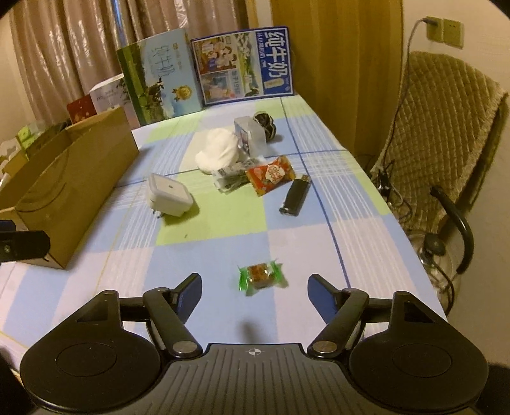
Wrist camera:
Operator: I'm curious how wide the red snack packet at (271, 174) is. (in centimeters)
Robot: about 3.8 centimeters
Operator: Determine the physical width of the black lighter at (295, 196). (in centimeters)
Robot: about 2.6 centimeters
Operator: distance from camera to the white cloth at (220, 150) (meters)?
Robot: about 0.385 meters
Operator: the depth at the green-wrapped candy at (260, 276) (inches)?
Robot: about 9.1 inches
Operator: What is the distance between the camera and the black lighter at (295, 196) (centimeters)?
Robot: about 31.2 centimeters
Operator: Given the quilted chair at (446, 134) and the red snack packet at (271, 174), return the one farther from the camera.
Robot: the quilted chair
